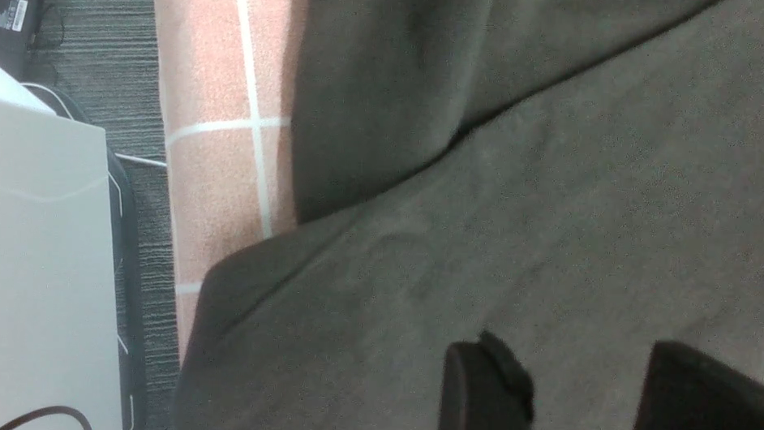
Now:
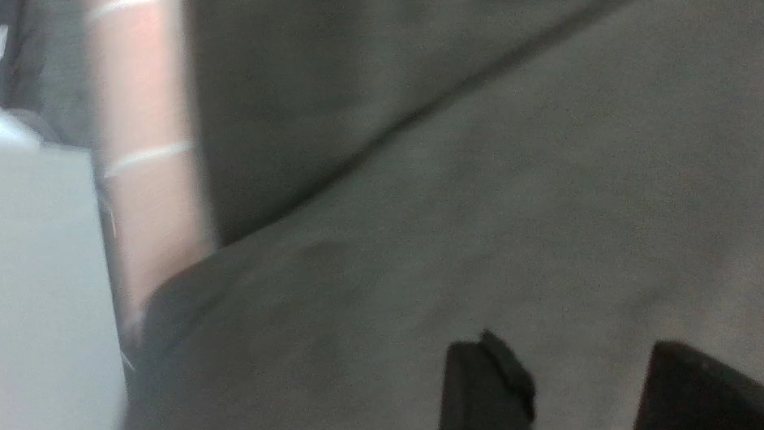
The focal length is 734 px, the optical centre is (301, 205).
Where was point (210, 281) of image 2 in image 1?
[281, 260]
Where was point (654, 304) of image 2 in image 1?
[703, 324]
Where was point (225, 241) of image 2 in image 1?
[300, 220]
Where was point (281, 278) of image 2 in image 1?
[350, 263]
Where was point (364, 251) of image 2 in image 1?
[432, 244]
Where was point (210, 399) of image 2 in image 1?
[273, 378]
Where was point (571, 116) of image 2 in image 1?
[638, 132]
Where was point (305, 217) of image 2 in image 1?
[378, 204]
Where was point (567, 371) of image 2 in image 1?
[617, 382]
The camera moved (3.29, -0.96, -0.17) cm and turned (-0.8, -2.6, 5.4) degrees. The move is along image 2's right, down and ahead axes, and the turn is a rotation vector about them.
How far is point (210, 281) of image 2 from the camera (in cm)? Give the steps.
In image 1: (281, 260)
Lens distortion: small
Without the rotation = (281, 260) rotated by (0.8, 2.6, -5.4) degrees = (319, 250)
Shift in x = 319 − 210 = 109 px
Pixels from centre = 319 − 301 = 18 px
Depth = (focal length × move right − pixels from centre × move ahead) ÷ shift = (734 × 3.29 − 18 × (-0.17)) ÷ 109 = (2414.86 − (-3.06)) ÷ 109 = 2417.92 ÷ 109 = 22.2 cm
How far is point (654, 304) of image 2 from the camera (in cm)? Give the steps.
In image 1: (703, 324)
Lens distortion: small
Without the rotation = (703, 324) rotated by (0.8, 2.6, -5.4) degrees = (756, 276)
Shift in x = 756 − 654 = 102 px
Pixels from centre = 756 − 301 = 455 px
Depth = (focal length × move right − pixels from centre × move ahead) ÷ shift = (734 × 3.29 − 455 × (-0.17)) ÷ 102 = (2414.86 − (-77.35)) ÷ 102 = 2492.21 ÷ 102 = 24.4 cm
